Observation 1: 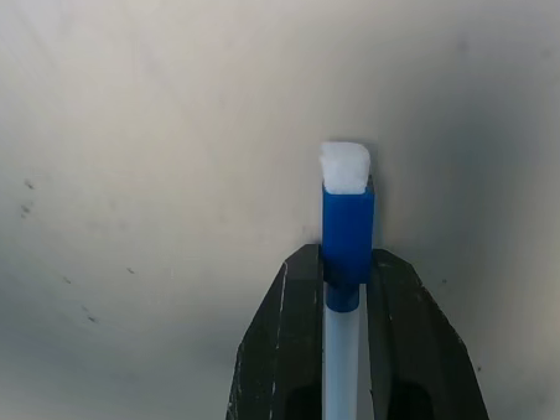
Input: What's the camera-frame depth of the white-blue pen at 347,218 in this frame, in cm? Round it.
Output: 11 centimeters
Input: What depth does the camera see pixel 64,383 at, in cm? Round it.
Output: 15 centimeters
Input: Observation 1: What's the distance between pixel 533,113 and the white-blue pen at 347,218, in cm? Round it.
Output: 5 centimeters
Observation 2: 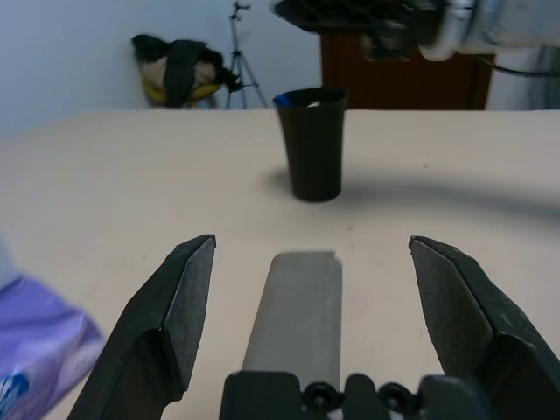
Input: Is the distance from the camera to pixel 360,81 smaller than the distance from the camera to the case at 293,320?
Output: no
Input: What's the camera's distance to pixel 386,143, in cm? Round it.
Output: 52 centimeters
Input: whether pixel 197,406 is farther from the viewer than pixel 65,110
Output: no
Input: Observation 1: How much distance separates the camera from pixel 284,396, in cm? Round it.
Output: 8 centimeters
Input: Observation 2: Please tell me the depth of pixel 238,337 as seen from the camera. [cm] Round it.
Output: 25 centimeters
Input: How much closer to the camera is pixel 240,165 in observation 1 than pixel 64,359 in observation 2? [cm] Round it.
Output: 10 centimeters
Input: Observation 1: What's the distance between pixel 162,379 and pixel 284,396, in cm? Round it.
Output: 8 centimeters
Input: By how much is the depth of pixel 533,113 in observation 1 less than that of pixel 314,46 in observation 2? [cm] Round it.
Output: 202 centimeters
